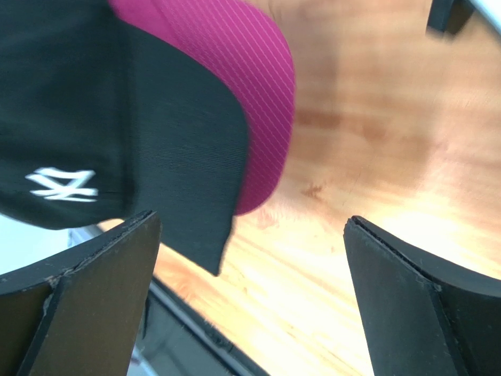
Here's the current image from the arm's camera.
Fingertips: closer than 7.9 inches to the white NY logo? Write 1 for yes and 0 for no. 1
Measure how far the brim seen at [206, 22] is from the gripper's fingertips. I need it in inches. 6.1 inches.
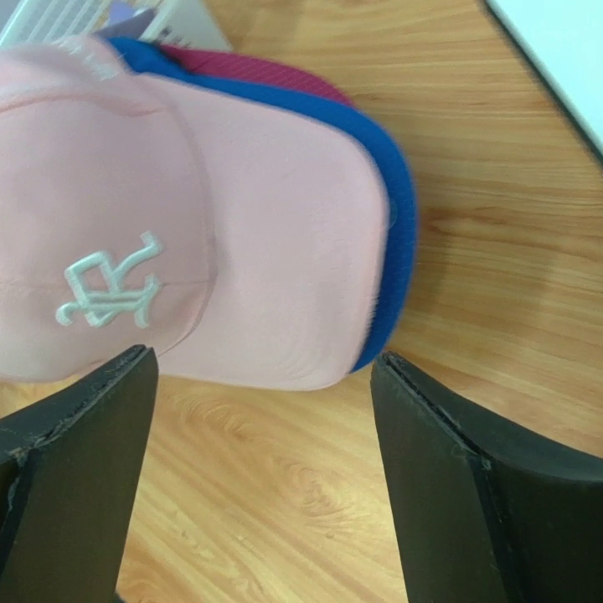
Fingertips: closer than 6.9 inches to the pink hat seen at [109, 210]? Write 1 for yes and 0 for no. 1
